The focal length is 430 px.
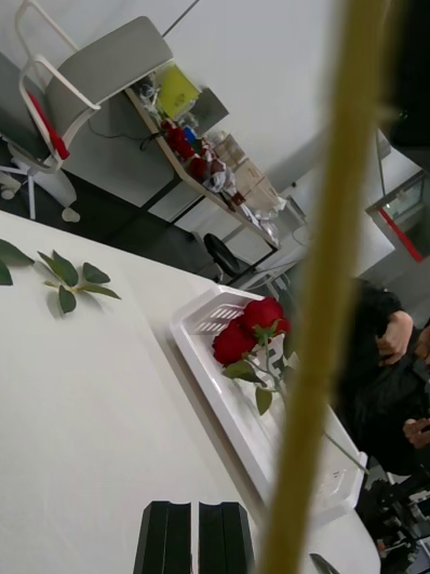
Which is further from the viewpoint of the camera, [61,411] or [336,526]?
[336,526]

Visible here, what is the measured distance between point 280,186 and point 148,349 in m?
3.78

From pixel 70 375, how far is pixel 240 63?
2626 millimetres

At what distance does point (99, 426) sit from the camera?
0.43 meters

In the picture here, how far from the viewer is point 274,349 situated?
0.86 m

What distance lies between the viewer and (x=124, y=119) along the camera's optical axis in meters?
2.53

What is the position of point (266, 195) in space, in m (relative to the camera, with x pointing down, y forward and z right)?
(-0.629, 2.948, 0.350)

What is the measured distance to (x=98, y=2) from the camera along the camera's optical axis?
1869 millimetres

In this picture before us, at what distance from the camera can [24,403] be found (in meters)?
0.37

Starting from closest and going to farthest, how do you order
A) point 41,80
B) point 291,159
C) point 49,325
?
1. point 49,325
2. point 41,80
3. point 291,159

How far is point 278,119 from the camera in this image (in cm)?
327.9

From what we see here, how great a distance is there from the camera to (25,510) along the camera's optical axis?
310 millimetres

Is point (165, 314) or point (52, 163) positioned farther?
point (52, 163)

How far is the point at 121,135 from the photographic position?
2622 millimetres

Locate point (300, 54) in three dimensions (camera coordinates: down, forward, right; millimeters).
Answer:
(-1523, 2829, 561)

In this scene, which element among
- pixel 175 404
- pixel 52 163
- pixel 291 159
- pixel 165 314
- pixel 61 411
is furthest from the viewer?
pixel 291 159

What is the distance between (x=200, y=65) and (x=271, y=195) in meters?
0.98

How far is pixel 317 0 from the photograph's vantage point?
252.0cm

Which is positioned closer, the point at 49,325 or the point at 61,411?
the point at 61,411

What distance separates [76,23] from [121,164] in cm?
100.6

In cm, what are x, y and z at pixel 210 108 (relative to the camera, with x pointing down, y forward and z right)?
(-107.1, 257.3, -3.0)

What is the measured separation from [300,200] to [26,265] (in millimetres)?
3755

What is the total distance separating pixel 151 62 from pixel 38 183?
1095 mm
